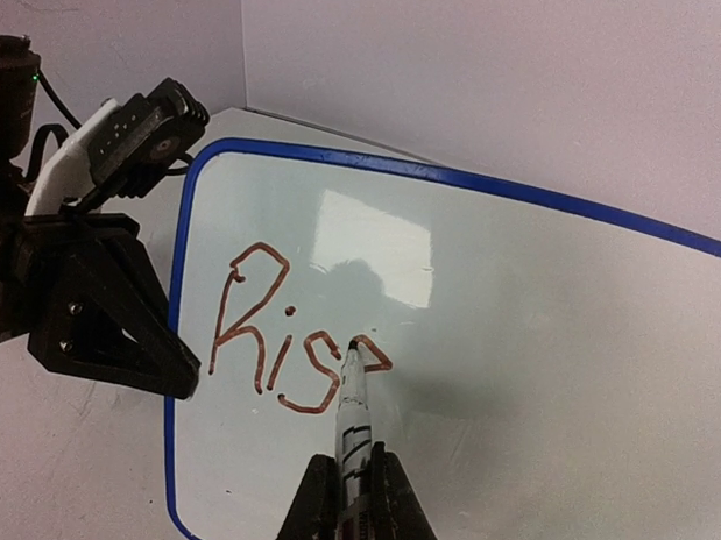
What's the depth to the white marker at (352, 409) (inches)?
4.3 inches

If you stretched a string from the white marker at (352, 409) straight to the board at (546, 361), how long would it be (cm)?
7.0 centimetres

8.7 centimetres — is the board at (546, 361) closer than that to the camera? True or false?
false

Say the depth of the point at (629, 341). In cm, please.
11.9 centimetres

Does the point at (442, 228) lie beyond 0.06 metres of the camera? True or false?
true

